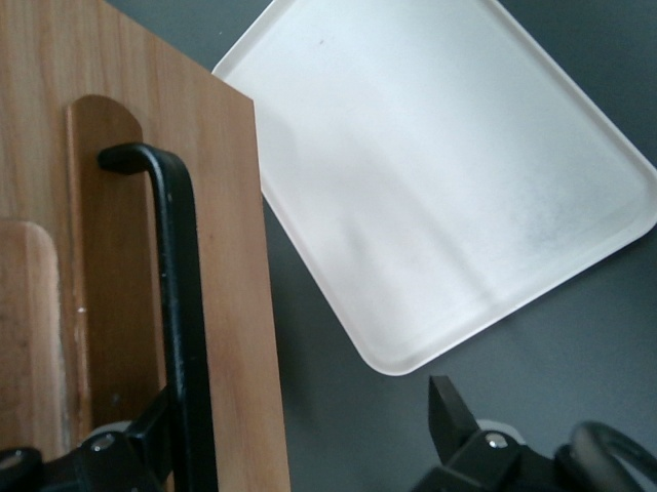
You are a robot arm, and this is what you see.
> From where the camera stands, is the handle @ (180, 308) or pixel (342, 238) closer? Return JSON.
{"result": "handle @ (180, 308)"}
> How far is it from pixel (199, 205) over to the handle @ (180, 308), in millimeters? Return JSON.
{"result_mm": 80}
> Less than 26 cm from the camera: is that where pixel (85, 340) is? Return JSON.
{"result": true}
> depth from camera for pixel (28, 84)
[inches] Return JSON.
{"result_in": 5.3}
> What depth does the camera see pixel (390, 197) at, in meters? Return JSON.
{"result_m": 0.363}
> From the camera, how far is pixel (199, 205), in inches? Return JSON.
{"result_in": 7.6}
